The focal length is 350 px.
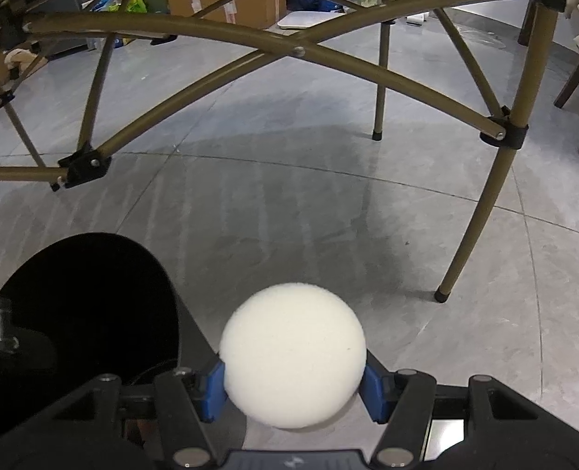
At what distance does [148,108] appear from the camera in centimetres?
96.4

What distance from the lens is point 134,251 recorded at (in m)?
0.260

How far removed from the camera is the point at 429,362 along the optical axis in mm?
441

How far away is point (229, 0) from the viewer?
19.67 inches

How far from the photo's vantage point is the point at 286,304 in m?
0.119

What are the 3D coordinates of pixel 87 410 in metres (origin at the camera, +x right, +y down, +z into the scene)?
(-0.054, 0.044, 0.071)

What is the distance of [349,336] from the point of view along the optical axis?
0.113m

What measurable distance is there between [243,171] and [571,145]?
99.1 centimetres

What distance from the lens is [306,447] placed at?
1.248ft

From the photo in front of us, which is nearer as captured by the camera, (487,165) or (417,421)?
(417,421)

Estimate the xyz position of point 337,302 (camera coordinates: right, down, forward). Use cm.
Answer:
(1.7, 2.4, 12.3)

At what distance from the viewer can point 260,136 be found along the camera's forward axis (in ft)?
2.619

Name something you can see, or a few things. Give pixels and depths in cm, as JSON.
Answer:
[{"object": "white foam ball", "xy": [292, 355], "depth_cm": 10.7}, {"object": "grey tiled floor", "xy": [504, 265], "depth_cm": 53.5}]

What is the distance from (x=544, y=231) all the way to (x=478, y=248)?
193 mm

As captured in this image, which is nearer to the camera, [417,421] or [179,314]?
[417,421]

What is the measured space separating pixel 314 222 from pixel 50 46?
25.31 inches

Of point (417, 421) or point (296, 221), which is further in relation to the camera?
point (296, 221)

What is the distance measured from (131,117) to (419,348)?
3.231 ft
